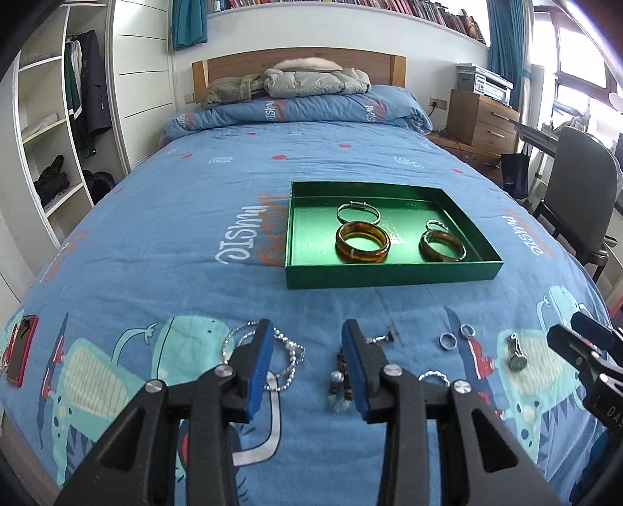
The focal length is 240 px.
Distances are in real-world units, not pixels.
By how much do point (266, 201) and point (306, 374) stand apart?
319 mm

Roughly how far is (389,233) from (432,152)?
70.3 cm

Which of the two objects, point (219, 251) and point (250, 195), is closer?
point (219, 251)

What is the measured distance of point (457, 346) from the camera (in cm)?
20.7

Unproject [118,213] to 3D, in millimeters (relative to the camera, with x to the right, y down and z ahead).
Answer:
(-476, -124, 453)

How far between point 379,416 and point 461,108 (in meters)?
2.109

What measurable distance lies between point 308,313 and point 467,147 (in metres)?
1.796

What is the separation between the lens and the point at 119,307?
24.8 cm

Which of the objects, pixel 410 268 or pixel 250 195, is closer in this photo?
pixel 410 268

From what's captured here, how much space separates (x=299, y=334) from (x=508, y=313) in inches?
10.80

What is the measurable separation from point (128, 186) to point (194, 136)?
1.966ft

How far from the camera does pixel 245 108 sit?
106.7 cm

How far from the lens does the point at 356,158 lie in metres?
0.631

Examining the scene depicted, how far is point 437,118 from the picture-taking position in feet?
5.018

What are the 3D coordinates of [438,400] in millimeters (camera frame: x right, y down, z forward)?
(44, 47, 63)

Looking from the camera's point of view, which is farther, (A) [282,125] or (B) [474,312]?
(A) [282,125]

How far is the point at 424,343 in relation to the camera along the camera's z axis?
0.701 ft

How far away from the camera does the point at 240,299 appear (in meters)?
0.261

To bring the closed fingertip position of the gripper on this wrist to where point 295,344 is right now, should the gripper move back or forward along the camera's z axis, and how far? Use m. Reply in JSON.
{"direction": "forward", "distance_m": 0.091}

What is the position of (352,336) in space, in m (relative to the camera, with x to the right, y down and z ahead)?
(0.020, 0.032, 0.101)

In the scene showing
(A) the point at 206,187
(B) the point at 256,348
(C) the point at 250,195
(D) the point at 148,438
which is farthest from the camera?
(A) the point at 206,187

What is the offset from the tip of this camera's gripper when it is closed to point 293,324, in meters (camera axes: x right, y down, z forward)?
(-0.015, 0.029, 0.109)

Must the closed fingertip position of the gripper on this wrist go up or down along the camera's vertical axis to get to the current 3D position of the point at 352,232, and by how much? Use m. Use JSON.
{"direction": "up", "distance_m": 0.079}

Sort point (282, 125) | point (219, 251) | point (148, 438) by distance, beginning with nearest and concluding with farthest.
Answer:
point (148, 438) → point (219, 251) → point (282, 125)

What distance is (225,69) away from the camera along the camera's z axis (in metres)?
1.240

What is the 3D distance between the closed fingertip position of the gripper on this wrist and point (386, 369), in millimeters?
62

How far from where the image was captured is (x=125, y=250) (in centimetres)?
33.5
